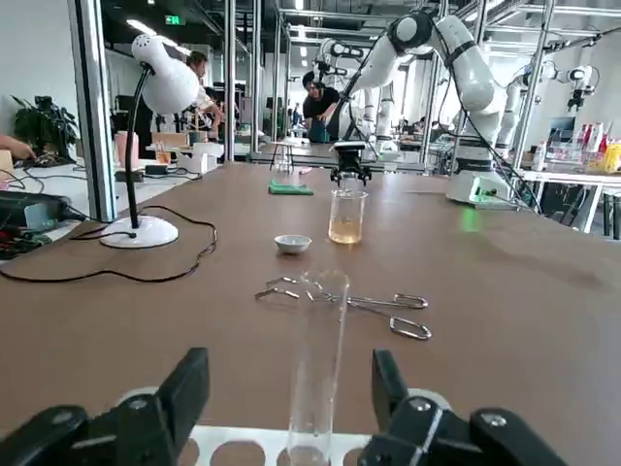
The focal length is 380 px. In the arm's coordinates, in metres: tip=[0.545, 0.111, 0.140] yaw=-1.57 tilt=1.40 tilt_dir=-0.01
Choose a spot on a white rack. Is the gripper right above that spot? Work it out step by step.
White rack: pixel (243, 448)
Going straight down, the gripper lands at: (292, 360)
Error right in the image ≈ -0.021 m
Error up in the image ≈ -0.003 m
Image right, in the arm's axes = (cos(yaw), sin(yaw)) = (cos(-1.57), sin(-1.57)) = (0.001, -1.000)
Image up, in the arm's axes = (-sin(yaw), cos(yaw)) = (1.000, 0.001)
Move = error right * image right + error up * image up = -0.021 * (0.001, -1.000) + (-0.003) * (1.000, 0.001) = (-0.003, 0.021) m
New position = tip + move = (0.545, 0.111) + (-0.003, 0.021) = (0.542, 0.132) m
Length of the move = sqrt((-0.003)^2 + 0.021^2) = 0.021 m
Lined up (within 0.02 m)? 0.021 >= 0.02, so no
